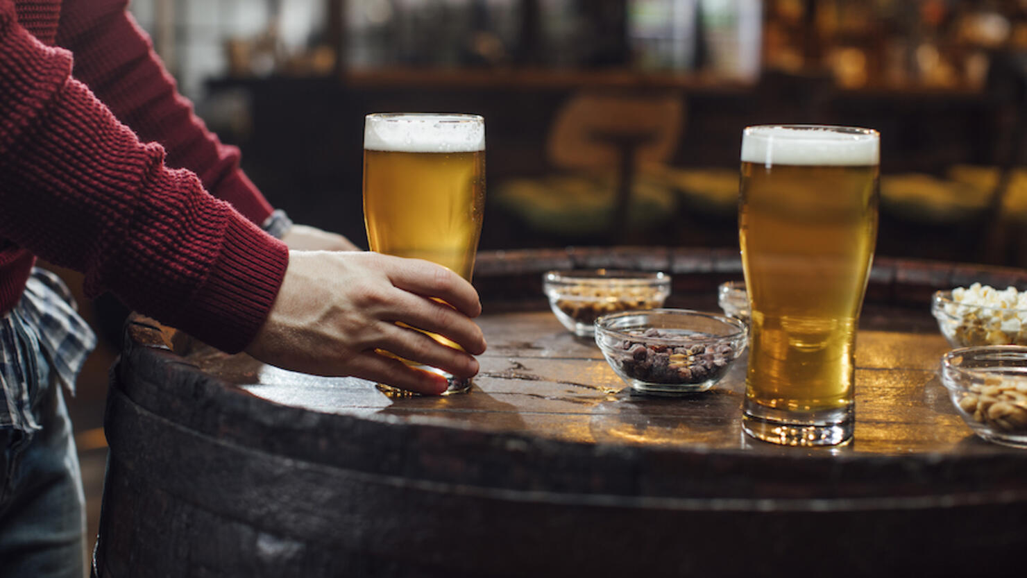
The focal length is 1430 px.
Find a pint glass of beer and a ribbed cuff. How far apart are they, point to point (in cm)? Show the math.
Pint glass of beer: at (806, 276), depth ~ 76.4 cm
Ribbed cuff: at (239, 289), depth ~ 78.4 cm
Gap across the image ~ 30.7 cm
Depth gap = 78.4 - 76.4 = 2.0 cm
Straight-line distance = sqrt(gap across the image**2 + depth gap**2) = sqrt(30.7**2 + 2.0**2) = 30.8 cm
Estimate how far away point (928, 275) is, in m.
1.156
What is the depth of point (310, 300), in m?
0.799
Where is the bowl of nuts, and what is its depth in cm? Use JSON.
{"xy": [669, 348], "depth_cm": 85.7}
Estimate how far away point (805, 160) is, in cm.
74.6
